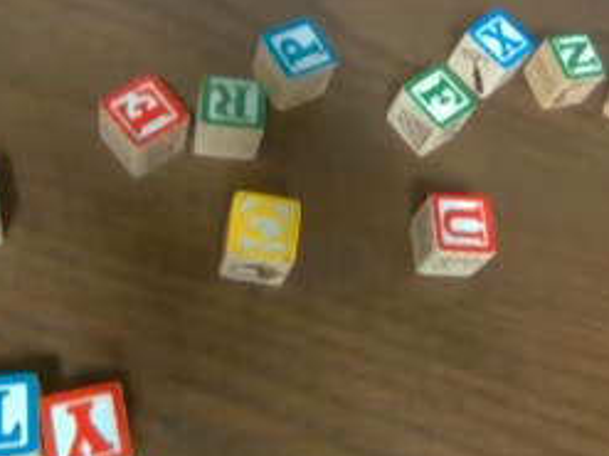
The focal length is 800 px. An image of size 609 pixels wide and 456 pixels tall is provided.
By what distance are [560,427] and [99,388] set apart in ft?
0.694

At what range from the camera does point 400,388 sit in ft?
1.209

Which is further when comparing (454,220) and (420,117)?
(420,117)

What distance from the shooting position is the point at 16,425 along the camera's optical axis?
0.300 metres

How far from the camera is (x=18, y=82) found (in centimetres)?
38.8

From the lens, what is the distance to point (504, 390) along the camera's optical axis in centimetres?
37.8

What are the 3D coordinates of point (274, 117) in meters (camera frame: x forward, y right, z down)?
(0.411, -0.015, -0.057)

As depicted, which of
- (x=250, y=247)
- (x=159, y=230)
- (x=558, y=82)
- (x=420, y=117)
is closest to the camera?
(x=250, y=247)

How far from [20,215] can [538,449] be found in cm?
25.8

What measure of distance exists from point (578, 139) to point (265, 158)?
0.182 m

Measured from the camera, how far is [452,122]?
397mm

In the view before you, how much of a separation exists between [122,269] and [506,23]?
24.1 cm

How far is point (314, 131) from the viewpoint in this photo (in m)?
0.411

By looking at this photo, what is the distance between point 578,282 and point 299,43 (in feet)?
0.615

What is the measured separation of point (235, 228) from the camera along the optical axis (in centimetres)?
34.9

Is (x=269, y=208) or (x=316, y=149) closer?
(x=269, y=208)

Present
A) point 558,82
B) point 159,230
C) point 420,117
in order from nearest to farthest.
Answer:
1. point 159,230
2. point 420,117
3. point 558,82

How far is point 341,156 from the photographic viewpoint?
41.0 centimetres

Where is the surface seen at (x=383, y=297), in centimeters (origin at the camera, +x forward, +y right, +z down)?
(38.4, 3.8, 3.2)

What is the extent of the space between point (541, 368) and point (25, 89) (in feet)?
0.927

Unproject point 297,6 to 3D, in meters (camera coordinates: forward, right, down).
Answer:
(0.441, -0.004, -0.124)

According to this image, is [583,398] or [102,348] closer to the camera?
[102,348]

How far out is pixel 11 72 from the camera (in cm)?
38.9
